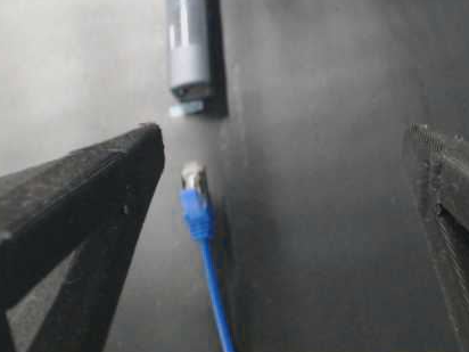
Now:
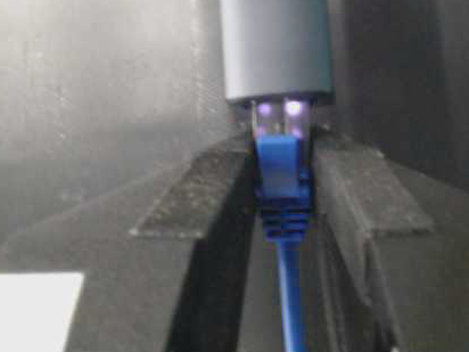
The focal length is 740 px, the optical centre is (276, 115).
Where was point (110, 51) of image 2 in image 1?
[95, 51]
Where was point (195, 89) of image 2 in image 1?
[141, 65]
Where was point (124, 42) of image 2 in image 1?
[102, 46]
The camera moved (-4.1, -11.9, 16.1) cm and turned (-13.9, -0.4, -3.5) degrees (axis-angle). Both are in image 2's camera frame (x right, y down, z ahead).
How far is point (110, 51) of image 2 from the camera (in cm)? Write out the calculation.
Same point in image 1: (95, 51)
Lens distortion: small
With the camera's turn undone = (95, 51) rotated by (13.9, 0.4, 3.5) degrees = (101, -149)
Shift in y = -149 - 51 = -200 px
Pixels from centre = -149 - 115 = -264 px
Depth = (focal length · move down - pixels from centre · move ahead) / shift = (740 · (-11.9) - (-264) · 16.1) / (-200) = (-8806 - (-4250.4)) / (-200) = -4555.6 / (-200) = 22.8 cm
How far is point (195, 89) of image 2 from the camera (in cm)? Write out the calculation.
Same point in image 1: (141, 65)
Lens distortion: small
With the camera's turn undone = (141, 65) rotated by (13.9, 0.4, 3.5) degrees = (149, -130)
Shift in y = -130 - 89 = -219 px
Pixels from centre = -130 - 115 = -245 px
Depth = (focal length · move down - pixels from centre · move ahead) / shift = (740 · (-11.9) - (-245) · 16.1) / (-219) = (-8806 - (-3944.5)) / (-219) = -4861.5 / (-219) = 22.2 cm
